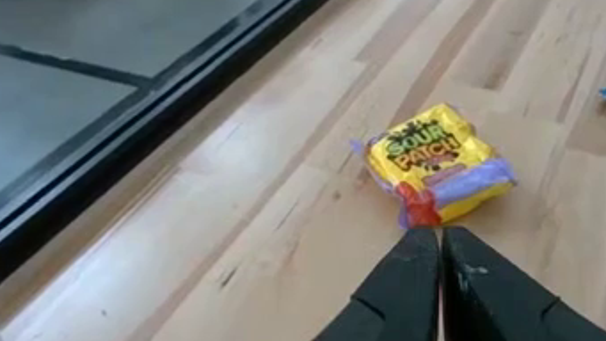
From the lens, pixel (87,201) is about 34.8 cm away.
From the lens, pixel (13,23) is about 287.5 cm away.
From the lens, pixel (562,125) is about 33.1 cm away.
From the lens, pixel (553,247) is about 26.4 cm away.
From the lens, pixel (587,59) is about 38.0 cm away.
From the lens, pixel (61,141) is about 203.1 cm away.
Seen from the camera, pixel (338,229) lies at a depth of 29.9 cm.
The Euclidean distance from pixel (338,229) to pixel (562,125) measures 15.3 cm.
